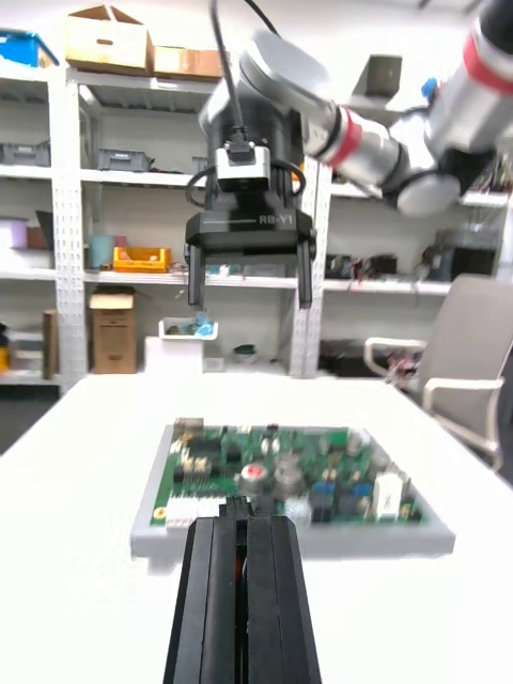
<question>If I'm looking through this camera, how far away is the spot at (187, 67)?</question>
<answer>Estimated at 84.1 inches.</answer>
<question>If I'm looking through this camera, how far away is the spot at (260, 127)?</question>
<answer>Estimated at 15.4 inches.</answer>
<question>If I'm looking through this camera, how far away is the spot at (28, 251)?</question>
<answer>Estimated at 95.4 inches.</answer>
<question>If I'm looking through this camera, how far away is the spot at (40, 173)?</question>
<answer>Estimated at 87.2 inches.</answer>
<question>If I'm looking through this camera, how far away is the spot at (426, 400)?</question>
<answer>Estimated at 47.9 inches.</answer>
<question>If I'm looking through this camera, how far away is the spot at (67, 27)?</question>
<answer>Estimated at 80.2 inches.</answer>
